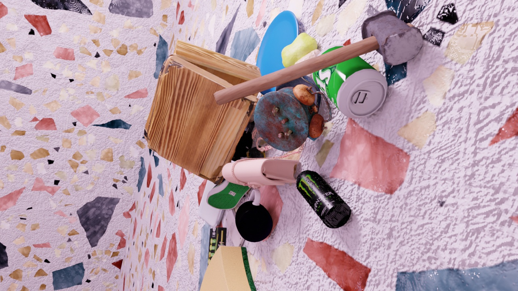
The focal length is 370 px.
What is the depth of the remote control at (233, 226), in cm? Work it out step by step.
Opposite edges: (228, 210), (240, 246)
Real span parallel to the image plane ≈ 11.1 cm
Span in pixels = √((240 − 228)² + (246 − 210)²) = 38 px
Depth = focal length × real span / span in pixels = 370 × 11.1 / 38 = 108.1 cm
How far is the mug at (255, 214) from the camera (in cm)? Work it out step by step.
Opposite edges: (254, 189), (253, 242)
Real span parallel to the image plane ≈ 13.0 cm
Span in pixels = √((254 − 253)² + (242 − 189)²) = 53 px
Depth = focal length × real span / span in pixels = 370 × 13.0 / 53 = 90.8 cm
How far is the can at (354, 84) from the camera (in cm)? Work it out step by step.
Opposite edges: (331, 65), (374, 112)
Real span parallel to the image plane ≈ 11.1 cm
Span in pixels = √((374 − 331)² + (112 − 65)²) = 64 px
Depth = focal length × real span / span in pixels = 370 × 11.1 / 64 = 64.2 cm
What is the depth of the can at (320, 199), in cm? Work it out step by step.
Opposite edges: (299, 173), (345, 223)
Real span parallel to the image plane ≈ 12.6 cm
Span in pixels = √((345 − 299)² + (223 − 173)²) = 68 px
Depth = focal length × real span / span in pixels = 370 × 12.6 / 68 = 68.6 cm
